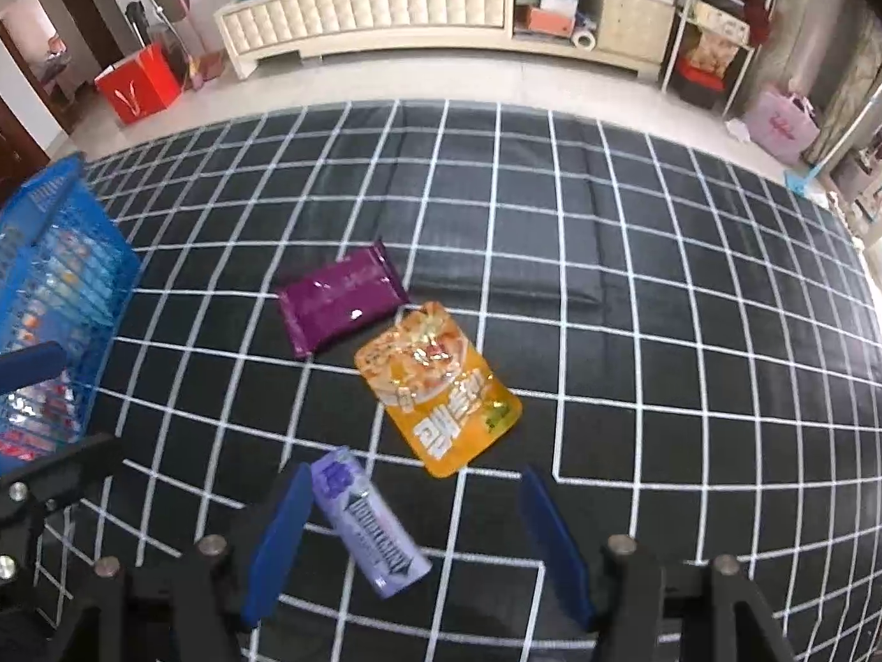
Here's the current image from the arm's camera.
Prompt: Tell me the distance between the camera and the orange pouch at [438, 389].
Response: 220 millimeters

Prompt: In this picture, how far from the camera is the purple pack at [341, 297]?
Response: 244 millimeters

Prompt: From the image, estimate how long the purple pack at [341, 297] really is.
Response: 79 millimeters

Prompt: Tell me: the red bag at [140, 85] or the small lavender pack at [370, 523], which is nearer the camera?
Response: the small lavender pack

